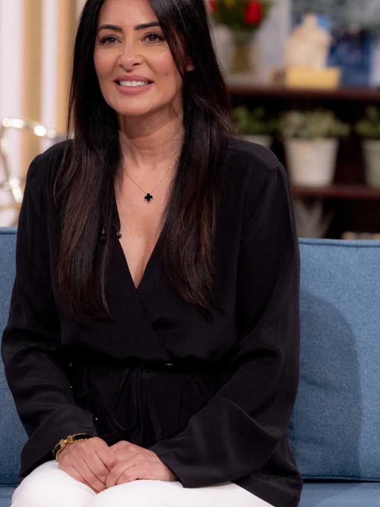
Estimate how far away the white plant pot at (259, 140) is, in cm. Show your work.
Endpoints: (243, 136), (271, 146)
Real size ≈ 17.8 cm
Size in the image = √((271 - 243)² + (146 - 136)²) = 30 px
Focal length ≈ 1710 px
Distance = focal length · real size / size in the image = 1710 · 17.8 / 30 = 1014.6 cm
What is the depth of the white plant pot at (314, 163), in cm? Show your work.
Endpoints: (284, 146), (338, 146)
Real size ≈ 32.3 cm
Size in the image = 338 - 284 = 54 px
Distance = focal length · real size / size in the image = 1710 · 32.3 / 54 = 1022.8 cm
